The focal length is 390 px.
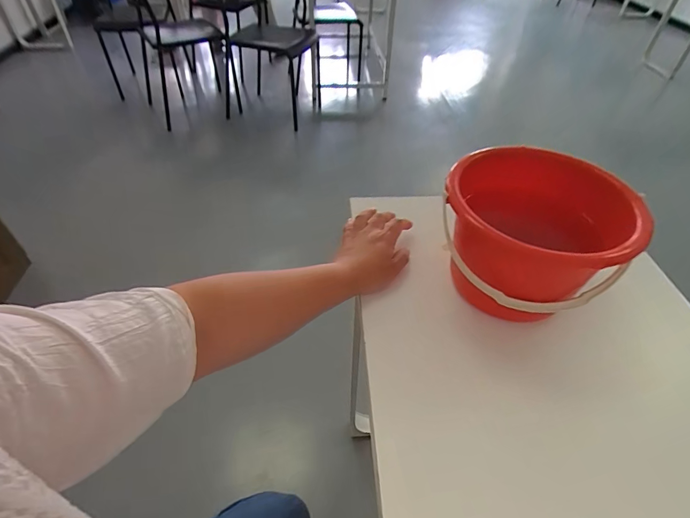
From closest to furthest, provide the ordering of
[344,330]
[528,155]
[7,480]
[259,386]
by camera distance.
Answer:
[7,480] < [528,155] < [344,330] < [259,386]

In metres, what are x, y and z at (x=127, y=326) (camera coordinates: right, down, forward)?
(-0.148, 0.046, 0.265)

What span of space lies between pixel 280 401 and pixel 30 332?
920mm

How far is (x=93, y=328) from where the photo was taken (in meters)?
0.252

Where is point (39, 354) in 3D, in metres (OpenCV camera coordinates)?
(-0.168, 0.052, 0.214)

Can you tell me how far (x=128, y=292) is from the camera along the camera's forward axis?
11.60 inches

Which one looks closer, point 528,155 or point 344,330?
point 528,155

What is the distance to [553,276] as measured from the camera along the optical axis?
36.6 centimetres

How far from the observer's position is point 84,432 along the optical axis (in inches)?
8.94

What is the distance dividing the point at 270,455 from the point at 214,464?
0.157m

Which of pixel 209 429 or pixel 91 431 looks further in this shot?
pixel 209 429

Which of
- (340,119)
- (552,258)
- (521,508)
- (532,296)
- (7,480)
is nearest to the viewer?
(7,480)

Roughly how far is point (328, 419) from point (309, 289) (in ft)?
2.513

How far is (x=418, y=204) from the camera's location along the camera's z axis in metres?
0.626

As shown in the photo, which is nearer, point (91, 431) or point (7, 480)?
point (7, 480)

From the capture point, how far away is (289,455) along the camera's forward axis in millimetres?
1085

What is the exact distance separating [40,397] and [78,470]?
6.3 cm

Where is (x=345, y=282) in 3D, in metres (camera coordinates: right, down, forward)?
(0.000, 0.026, 0.433)

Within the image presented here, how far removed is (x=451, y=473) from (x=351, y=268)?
516 mm

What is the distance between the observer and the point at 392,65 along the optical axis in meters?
2.347

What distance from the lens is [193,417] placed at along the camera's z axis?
3.537ft

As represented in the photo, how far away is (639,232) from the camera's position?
0.355m

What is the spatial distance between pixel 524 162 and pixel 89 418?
0.465 m
